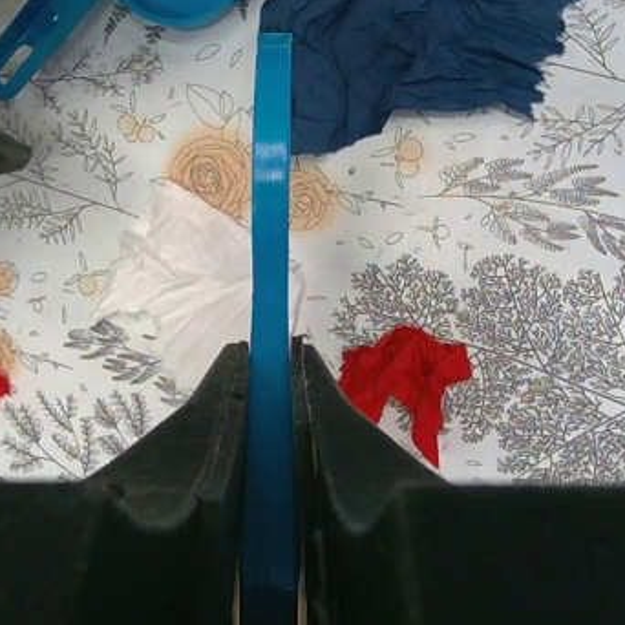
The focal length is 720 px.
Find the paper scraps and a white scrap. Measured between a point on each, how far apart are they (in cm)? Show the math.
Paper scraps: at (410, 370), depth ≈ 29.5 cm
White scrap: at (185, 280), depth ≈ 32.2 cm
Difference across the image ≈ 10.2 cm
Depth difference = 32.2 - 29.5 = 2.7 cm
Straight-line distance = √(difference across the image² + depth difference²) = √(10.2² + 2.7²) = 10.6 cm
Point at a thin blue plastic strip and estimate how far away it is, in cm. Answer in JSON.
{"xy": [271, 185], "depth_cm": 14.3}
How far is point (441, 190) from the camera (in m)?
0.30
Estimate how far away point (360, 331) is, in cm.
30.8
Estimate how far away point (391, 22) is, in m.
0.29
